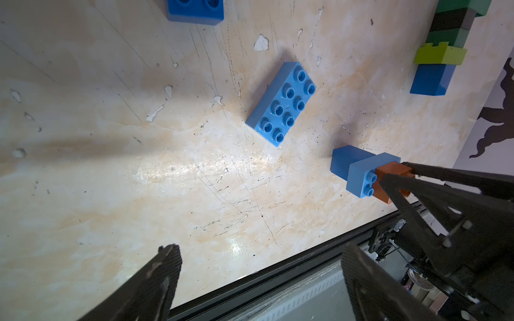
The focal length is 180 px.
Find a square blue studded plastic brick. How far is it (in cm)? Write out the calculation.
Position in the image: (282, 103)
Endpoints: (266, 90), (300, 112)
Span in the image = √((300 − 266)² + (112 − 90)²) = 40 px
Physical span ≈ 3.5 cm
Depth = focal length × physical span / span in the image = 180 × 3.5 / 40 = 15.8 cm
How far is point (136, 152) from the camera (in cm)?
13.1
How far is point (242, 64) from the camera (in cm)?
14.5
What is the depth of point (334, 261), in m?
0.357
